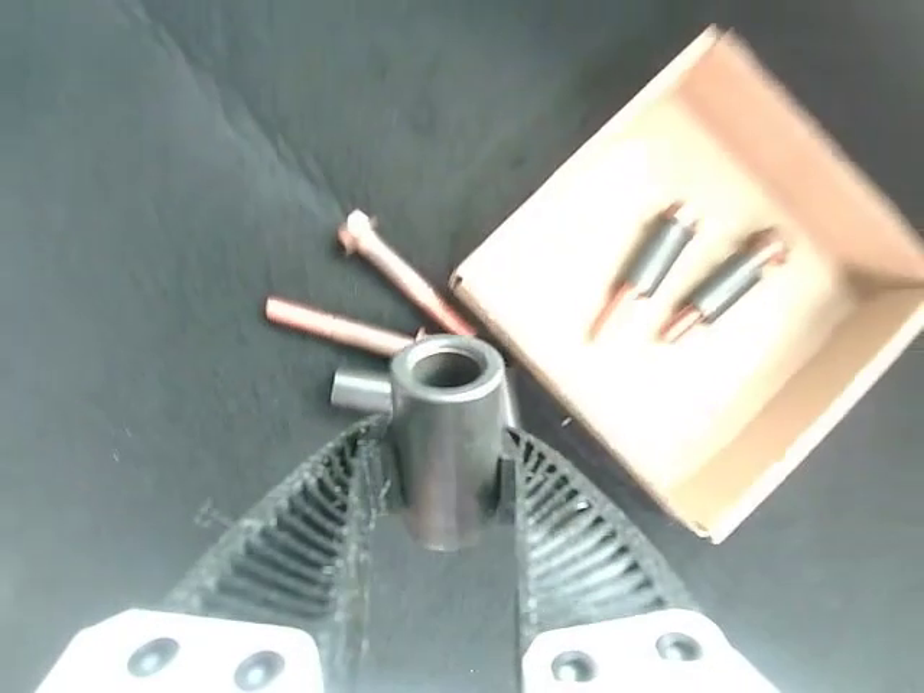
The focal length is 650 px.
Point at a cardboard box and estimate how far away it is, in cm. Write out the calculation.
Pixel: (607, 397)
Edges: (578, 150), (842, 416)
Size in the image = √((842 - 578)² + (416 - 150)²) = 375 px
Real size ≈ 15.7 cm
Distance from the camera = focal length × real size / size in the image = 650 × 15.7 / 375 = 27.2 cm
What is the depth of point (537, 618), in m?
0.08
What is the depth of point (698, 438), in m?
0.30
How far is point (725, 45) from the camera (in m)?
0.27
